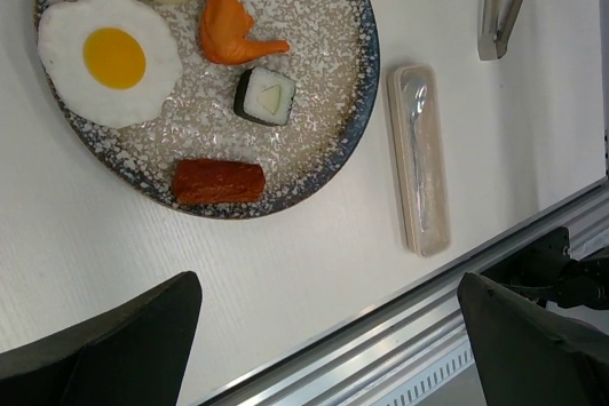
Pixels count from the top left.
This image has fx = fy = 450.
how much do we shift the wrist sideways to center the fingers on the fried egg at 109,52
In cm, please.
left: 15.4

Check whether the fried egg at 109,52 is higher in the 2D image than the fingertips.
yes

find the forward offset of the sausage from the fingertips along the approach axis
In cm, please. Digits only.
16.3

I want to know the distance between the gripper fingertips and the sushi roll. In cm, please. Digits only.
24.7

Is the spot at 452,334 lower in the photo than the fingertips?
yes

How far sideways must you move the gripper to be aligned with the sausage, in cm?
left: 10.2

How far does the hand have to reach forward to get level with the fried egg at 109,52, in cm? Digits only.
19.9

